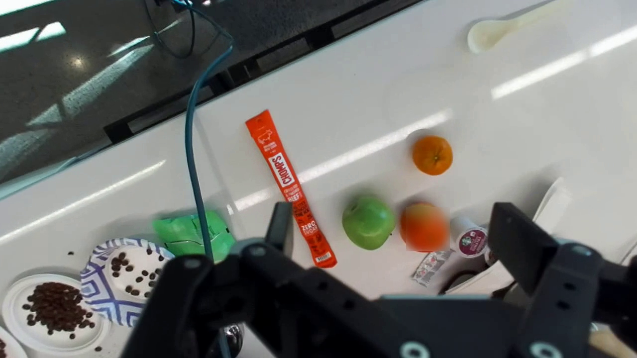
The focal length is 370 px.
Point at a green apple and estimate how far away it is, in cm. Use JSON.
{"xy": [368, 222], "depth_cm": 48.0}
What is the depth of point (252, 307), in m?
0.116
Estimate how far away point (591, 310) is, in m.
0.083
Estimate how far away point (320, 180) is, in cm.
51.3
